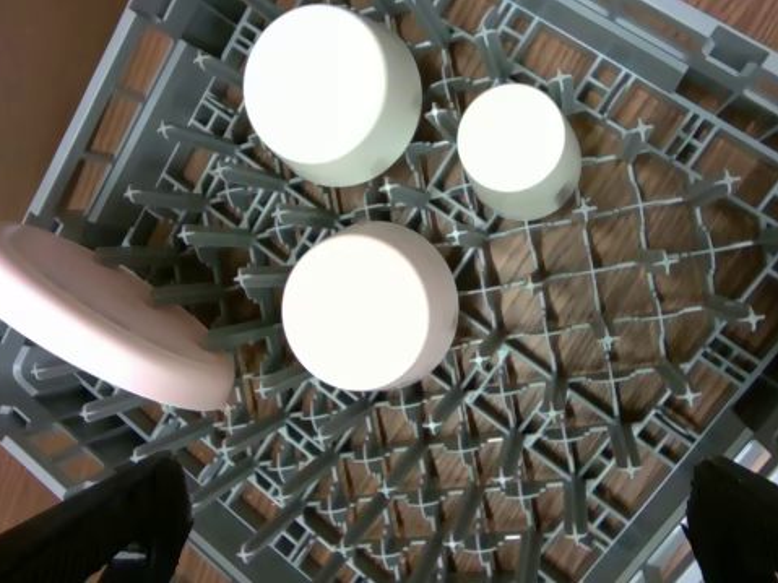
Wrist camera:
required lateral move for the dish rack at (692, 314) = Right
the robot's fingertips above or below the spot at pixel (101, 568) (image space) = Above
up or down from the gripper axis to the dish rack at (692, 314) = Down
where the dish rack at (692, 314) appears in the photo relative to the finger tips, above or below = Above
